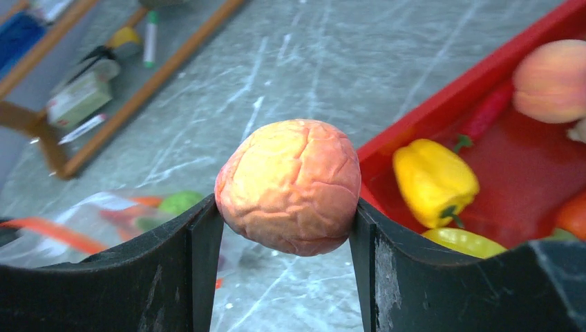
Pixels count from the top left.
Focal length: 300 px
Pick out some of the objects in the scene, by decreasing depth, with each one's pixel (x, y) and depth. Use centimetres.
- wooden frame: [32, 124]; 56.9 cm
- white marker: [150, 42]; 55.3 cm
- white marker: [99, 119]; 54.1 cm
- white green box: [66, 110]; 53.6 cm
- red chili pepper: [498, 101]; 33.2 cm
- red tray: [525, 168]; 32.9 cm
- yellow bell pepper: [435, 184]; 29.4 cm

